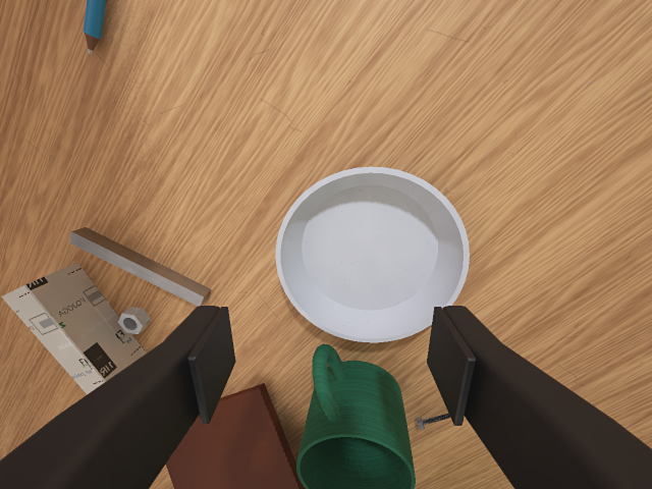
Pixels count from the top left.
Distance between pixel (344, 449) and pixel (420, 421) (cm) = 6.7 cm
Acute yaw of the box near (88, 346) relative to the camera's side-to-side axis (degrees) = 66 degrees
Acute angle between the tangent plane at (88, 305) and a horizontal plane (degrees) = 90 degrees
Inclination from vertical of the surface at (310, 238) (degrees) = 90 degrees
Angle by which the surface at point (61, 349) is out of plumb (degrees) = 90 degrees
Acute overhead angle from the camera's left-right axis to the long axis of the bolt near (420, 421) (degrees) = 30 degrees
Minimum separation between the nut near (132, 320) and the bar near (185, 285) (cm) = 3.9 cm
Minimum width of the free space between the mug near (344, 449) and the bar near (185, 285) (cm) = 9.3 cm
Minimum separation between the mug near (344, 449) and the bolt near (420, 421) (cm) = 1.5 cm
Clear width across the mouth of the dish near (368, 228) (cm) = 11.2 cm
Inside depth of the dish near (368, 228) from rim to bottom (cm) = 2.0 cm
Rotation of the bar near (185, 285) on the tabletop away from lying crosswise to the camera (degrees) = 26 degrees
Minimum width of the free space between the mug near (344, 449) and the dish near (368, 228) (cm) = 0.9 cm
